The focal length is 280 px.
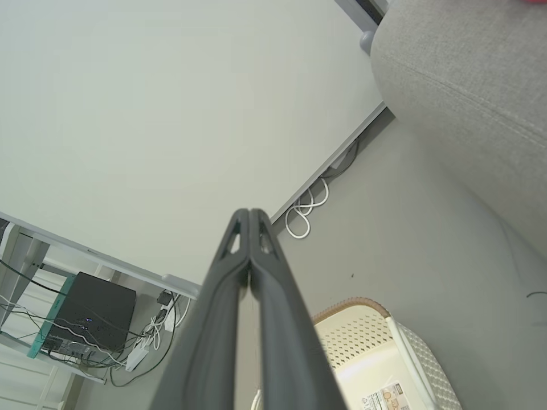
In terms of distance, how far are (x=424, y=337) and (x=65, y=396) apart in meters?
2.94

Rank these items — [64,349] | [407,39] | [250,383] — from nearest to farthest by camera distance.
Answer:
[407,39] < [250,383] < [64,349]

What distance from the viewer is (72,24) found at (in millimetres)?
518

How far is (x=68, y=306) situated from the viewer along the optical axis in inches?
66.12

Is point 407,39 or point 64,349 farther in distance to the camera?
point 64,349

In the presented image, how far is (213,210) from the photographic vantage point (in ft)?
2.78

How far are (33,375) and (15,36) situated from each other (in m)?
2.79

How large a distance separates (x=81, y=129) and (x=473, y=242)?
866 mm

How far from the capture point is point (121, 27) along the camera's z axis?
540 mm

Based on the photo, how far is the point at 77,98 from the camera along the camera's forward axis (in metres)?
0.60

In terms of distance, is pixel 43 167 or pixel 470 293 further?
pixel 43 167

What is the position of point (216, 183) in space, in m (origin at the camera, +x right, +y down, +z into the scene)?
(-0.167, -0.062, 0.793)

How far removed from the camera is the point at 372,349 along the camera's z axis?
0.51 m

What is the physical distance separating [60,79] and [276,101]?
1.632 feet

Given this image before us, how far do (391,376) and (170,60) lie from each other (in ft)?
2.48

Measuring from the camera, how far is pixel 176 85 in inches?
24.61

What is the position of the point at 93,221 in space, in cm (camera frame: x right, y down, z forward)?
(-54.7, 5.0, 80.0)

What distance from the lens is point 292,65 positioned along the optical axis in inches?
25.35

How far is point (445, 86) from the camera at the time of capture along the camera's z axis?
25.5 cm

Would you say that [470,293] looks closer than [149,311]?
Yes

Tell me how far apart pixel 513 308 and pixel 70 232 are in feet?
3.47

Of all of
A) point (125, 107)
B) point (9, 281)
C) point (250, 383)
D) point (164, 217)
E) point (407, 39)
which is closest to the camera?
point (407, 39)

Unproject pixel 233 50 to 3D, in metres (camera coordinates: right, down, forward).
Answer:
(-0.090, -0.342, 0.605)
